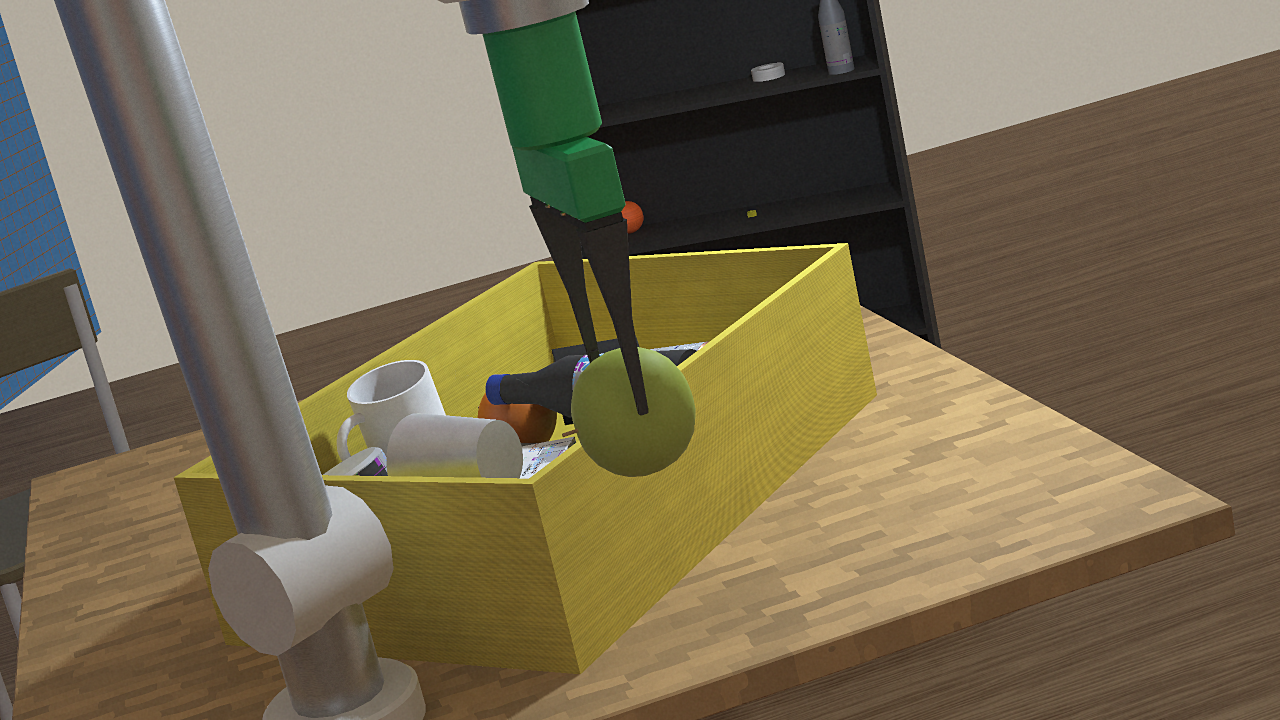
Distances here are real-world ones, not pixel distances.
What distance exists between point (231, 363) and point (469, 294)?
4.95 m

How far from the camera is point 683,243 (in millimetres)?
3443

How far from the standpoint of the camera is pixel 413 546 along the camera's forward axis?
1.60m

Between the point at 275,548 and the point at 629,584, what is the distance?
321 mm

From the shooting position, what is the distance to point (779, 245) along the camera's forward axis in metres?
3.58

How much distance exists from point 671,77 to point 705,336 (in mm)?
1491

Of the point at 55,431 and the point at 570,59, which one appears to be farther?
the point at 55,431

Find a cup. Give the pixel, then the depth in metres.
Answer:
(453,448), 1.647 metres

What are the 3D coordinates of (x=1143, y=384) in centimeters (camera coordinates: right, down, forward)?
(112.5, 5.5, 427.9)

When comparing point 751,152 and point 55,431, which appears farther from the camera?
point 55,431

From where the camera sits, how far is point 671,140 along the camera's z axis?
3549 mm

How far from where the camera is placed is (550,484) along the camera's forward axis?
1.53 meters

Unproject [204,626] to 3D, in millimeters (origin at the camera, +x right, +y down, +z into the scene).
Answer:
(-416, 255, 1830)

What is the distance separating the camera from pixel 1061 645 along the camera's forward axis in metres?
3.23

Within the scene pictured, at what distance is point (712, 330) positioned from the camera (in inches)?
82.47

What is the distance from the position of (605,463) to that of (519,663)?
439 millimetres

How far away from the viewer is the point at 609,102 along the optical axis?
3543 mm

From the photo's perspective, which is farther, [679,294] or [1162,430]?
[1162,430]
